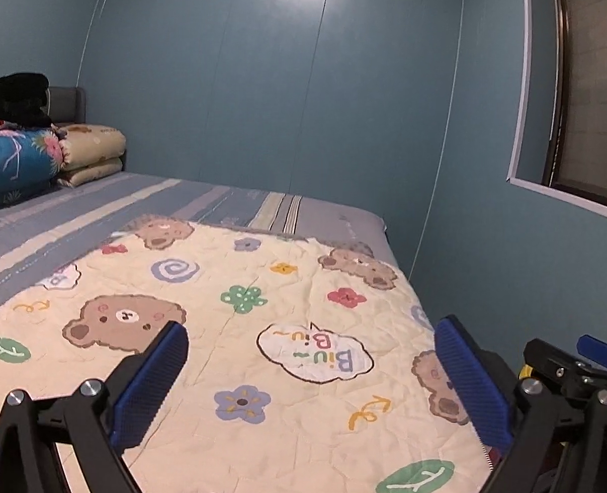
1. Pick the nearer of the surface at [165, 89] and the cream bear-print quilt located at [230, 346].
the cream bear-print quilt located at [230, 346]
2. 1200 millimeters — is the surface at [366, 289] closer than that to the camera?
yes
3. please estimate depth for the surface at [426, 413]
37.9 centimeters
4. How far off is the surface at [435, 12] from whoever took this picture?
138.6 centimeters
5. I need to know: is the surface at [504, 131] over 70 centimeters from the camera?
yes
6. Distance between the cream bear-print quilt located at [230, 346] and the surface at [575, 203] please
88.8 centimeters
